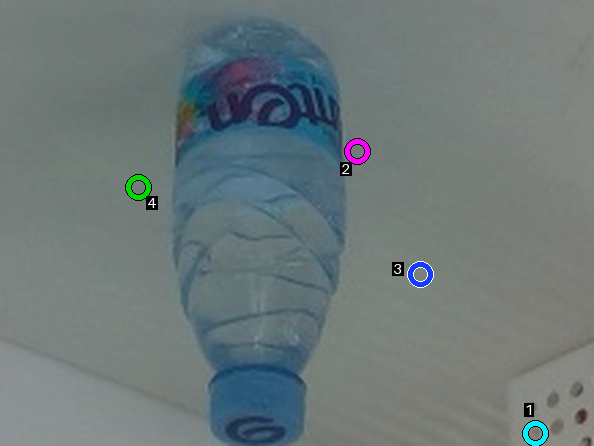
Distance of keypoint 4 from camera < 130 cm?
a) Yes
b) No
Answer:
a)
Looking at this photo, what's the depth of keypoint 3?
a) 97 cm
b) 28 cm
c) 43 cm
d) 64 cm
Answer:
d)
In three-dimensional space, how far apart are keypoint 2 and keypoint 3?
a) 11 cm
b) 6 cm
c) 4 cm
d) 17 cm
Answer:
a)
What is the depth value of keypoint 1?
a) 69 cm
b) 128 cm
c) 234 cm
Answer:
a)
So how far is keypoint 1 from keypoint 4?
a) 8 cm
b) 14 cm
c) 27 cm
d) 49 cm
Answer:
c)
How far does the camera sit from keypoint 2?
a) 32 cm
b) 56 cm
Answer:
b)
